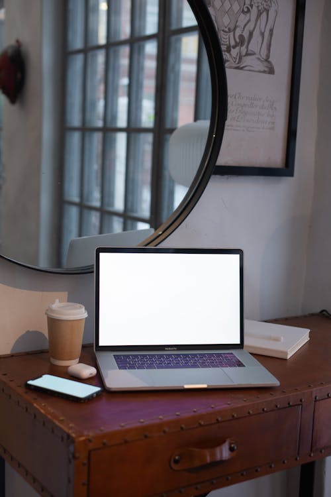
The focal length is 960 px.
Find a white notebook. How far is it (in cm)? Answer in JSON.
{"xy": [273, 338], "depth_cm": 224.3}
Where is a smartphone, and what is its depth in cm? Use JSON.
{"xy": [64, 387], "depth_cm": 190.1}
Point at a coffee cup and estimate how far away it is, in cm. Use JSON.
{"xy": [65, 332], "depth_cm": 202.2}
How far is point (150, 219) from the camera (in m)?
2.251
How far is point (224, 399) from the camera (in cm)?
192.0
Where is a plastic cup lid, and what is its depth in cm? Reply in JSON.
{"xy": [66, 311], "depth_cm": 202.3}
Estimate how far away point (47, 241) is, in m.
2.089
